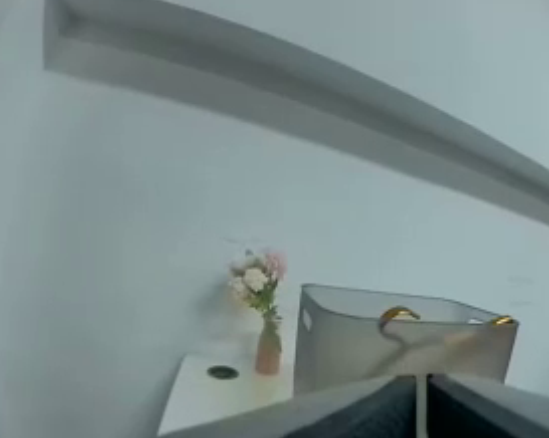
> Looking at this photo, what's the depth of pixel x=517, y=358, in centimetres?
89 centimetres
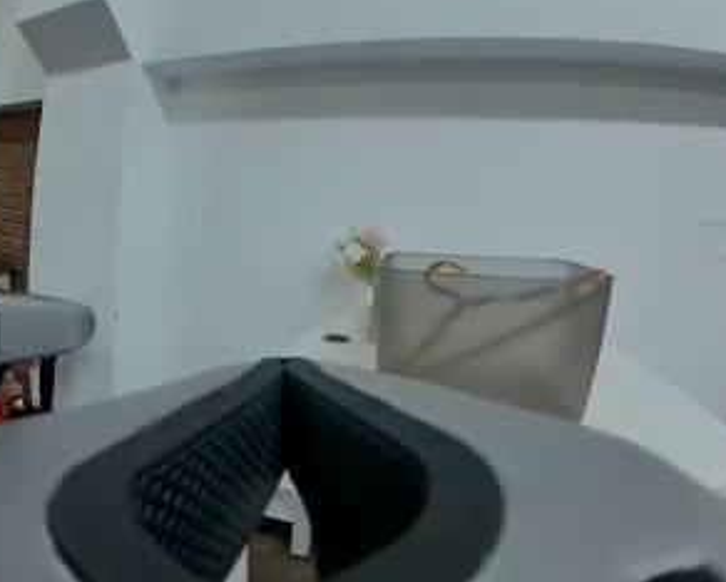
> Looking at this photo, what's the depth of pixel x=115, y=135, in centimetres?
81 centimetres
